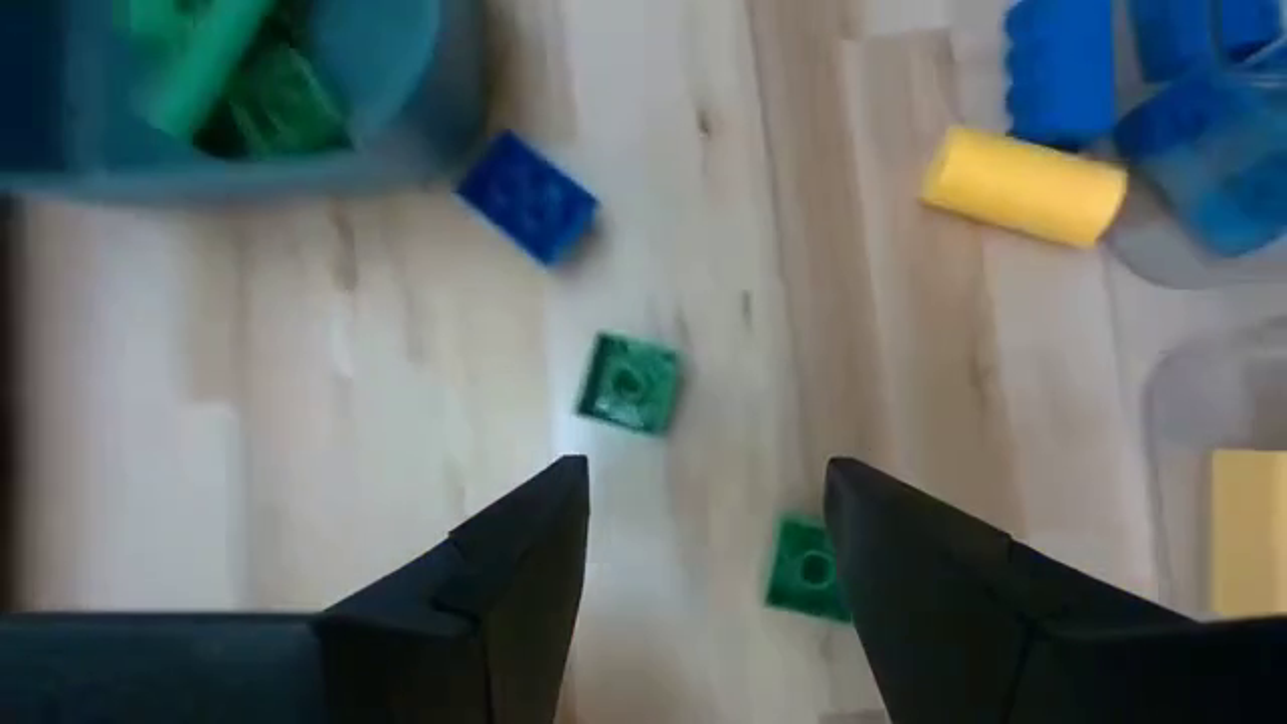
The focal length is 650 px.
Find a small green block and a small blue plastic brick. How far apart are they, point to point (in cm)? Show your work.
Small green block: at (632, 375), depth ≈ 23.8 cm
Small blue plastic brick: at (519, 192), depth ≈ 24.4 cm
Gap across the image ≈ 8.1 cm
Depth gap = 24.4 − 23.8 = 0.6 cm
Distance = √(gap across the image² + depth gap²) = √(8.1² + 0.6²) = 8.1 cm
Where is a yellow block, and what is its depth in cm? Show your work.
Position in the image: (1026, 188)
Edge pixels: (933, 162), (1115, 212)
Size in the image = √((1115 − 933)² + (212 − 162)²) = 189 px
True size ≈ 6.4 cm
Distance = focal length × true size / size in the image = 650 × 6.4 / 189 = 22.0 cm
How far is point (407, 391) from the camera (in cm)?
26.2
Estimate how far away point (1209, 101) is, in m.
0.214
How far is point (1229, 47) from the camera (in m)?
0.219
